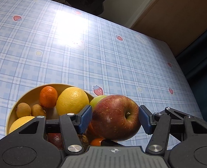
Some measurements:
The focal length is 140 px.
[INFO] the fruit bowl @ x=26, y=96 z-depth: 20.5 centimeters
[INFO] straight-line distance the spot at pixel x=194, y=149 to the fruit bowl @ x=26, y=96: 23.3 centimeters
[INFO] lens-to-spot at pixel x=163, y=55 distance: 58.3 centimeters
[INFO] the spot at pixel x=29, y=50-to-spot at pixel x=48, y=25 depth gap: 6.5 centimeters
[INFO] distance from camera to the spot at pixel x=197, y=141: 5.6 centimeters
